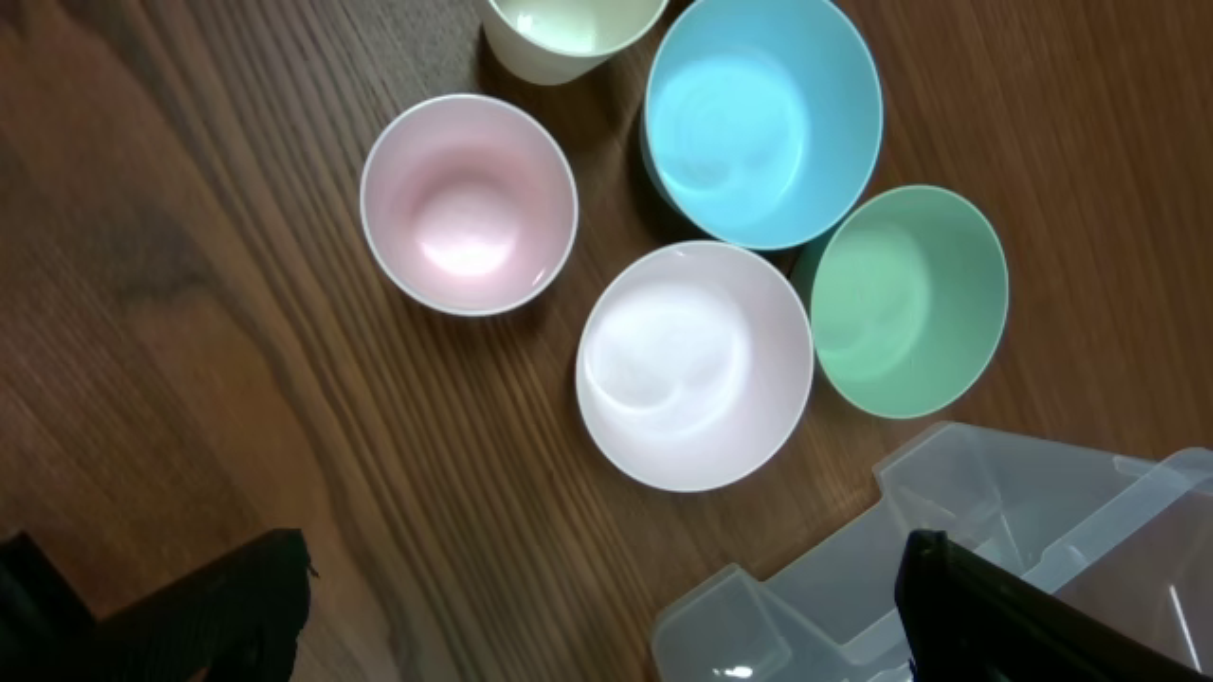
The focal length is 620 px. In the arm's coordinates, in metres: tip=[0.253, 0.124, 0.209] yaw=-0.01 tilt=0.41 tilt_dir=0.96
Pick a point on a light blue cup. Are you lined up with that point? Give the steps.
Light blue cup: at (764, 110)
Where the gripper would land: (499, 356)
Offset right in the picture ≈ 0.139 m
Offset up in the picture ≈ 0.128 m
Picture right, in the arm's axes = (cos(yaw), sin(yaw)) = (cos(-0.01), sin(-0.01)) = (1.000, -0.010)
Picture up, in the arm's axes = (-sin(yaw), cos(yaw)) = (0.010, 1.000)
Move = offset right × picture right + offset up × picture up = 0.139 × (1.000, -0.010) + 0.128 × (0.010, 1.000) = (0.140, 0.127) m
Target = tip + move = (0.253, 0.124) + (0.140, 0.127) = (0.393, 0.251) m
Distance to move = √(0.140² + 0.127²) = 0.189 m
Lined up (within 0.02 m)? 0.189 ≥ 0.02, so no
